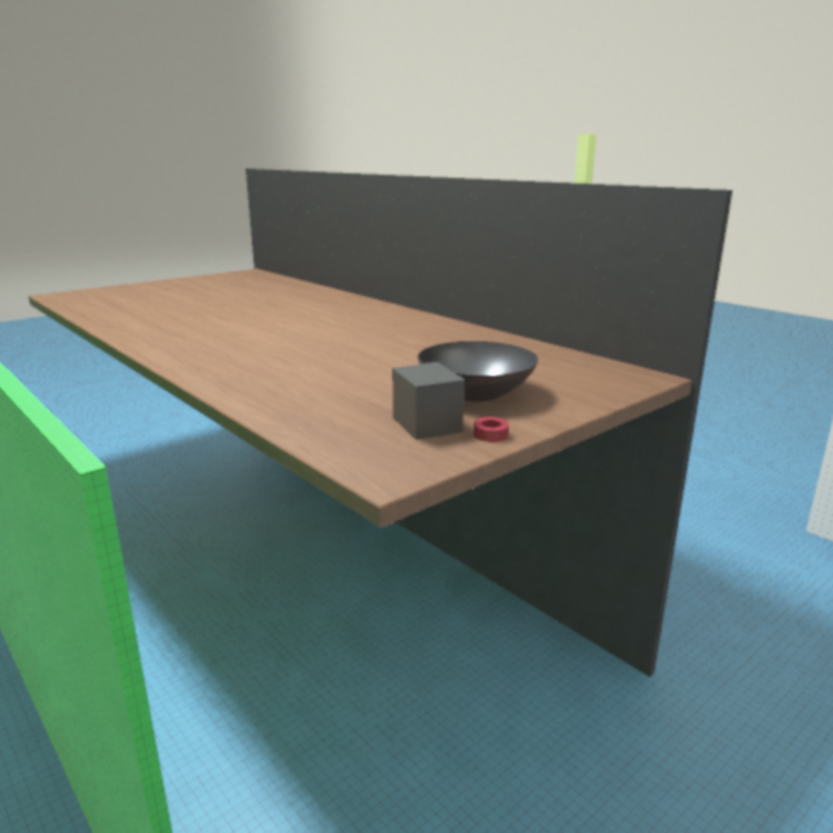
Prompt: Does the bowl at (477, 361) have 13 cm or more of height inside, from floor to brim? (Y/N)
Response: N

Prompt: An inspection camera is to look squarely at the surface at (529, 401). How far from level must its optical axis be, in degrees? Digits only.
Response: 90

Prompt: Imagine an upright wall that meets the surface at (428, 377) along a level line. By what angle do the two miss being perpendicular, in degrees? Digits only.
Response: 1

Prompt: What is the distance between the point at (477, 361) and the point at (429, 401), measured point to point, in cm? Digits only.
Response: 29

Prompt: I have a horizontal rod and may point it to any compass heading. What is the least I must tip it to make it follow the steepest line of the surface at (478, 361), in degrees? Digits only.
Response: 46

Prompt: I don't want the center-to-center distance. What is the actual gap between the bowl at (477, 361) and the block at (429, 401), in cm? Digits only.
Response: 1

